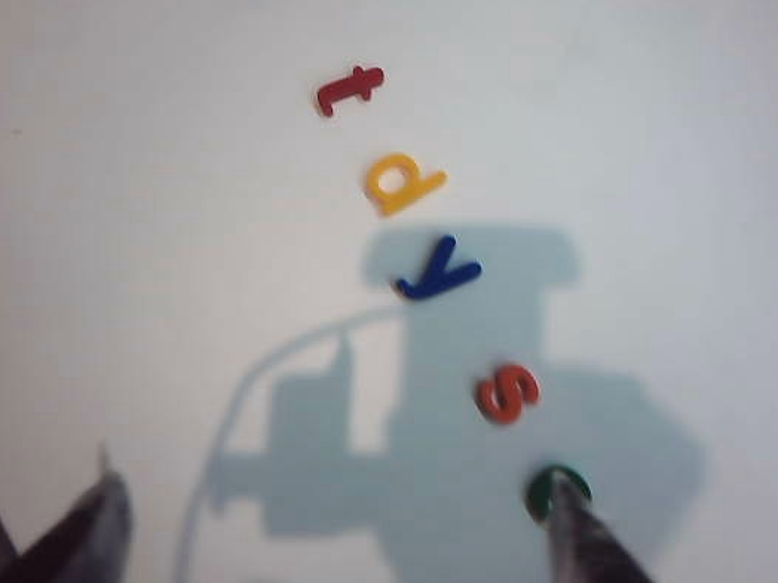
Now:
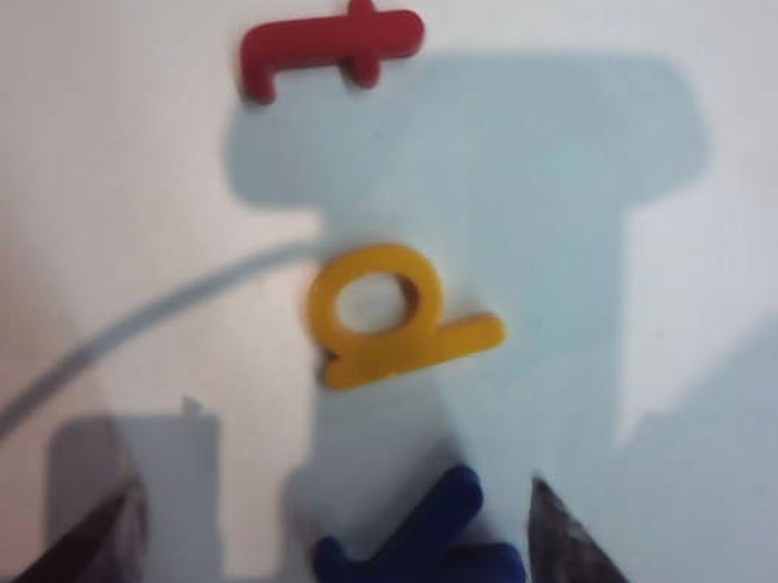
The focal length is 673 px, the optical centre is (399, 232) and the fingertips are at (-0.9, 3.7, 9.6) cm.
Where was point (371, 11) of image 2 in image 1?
[362, 71]
